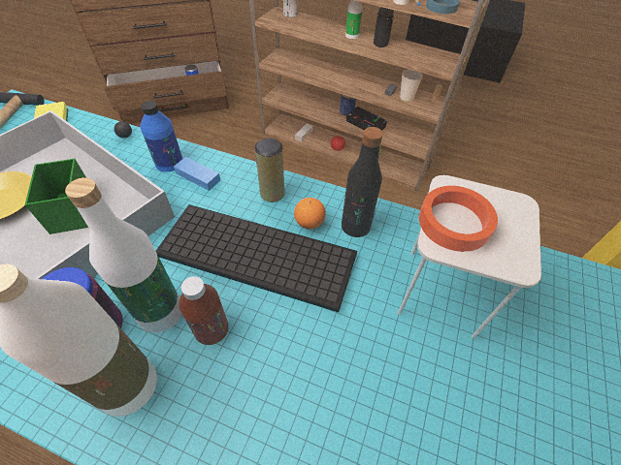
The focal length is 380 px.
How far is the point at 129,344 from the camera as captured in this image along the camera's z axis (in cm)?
49.4

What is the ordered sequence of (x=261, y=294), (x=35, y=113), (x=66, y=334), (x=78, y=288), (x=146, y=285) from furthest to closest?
(x=35, y=113)
(x=261, y=294)
(x=146, y=285)
(x=78, y=288)
(x=66, y=334)

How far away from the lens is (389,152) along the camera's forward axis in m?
2.040

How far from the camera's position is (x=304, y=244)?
72.4 cm

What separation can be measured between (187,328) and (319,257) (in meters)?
0.259

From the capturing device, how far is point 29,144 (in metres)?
0.864

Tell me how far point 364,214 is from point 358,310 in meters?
0.175

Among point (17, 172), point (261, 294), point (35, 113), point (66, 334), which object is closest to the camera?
point (66, 334)

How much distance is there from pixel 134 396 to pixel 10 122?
836 mm

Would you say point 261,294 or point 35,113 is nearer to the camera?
point 261,294

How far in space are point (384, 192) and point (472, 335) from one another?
4.272 ft

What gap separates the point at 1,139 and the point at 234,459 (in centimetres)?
80.9

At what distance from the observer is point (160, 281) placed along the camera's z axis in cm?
55.2

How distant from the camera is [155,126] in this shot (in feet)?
2.537

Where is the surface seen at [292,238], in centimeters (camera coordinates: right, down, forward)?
(-3.4, 1.2, 73.2)

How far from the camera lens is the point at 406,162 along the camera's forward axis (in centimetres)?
199.6

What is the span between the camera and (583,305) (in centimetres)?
67.7

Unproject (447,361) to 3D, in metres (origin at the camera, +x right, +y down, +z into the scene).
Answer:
(0.219, 0.207, 0.609)

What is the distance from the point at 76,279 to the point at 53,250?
9.29 inches

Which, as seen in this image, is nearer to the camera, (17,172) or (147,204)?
(147,204)

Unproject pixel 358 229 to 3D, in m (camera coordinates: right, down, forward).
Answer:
(0.093, -0.007, 0.738)

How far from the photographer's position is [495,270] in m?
0.485

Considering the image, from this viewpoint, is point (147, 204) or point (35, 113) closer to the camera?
point (147, 204)
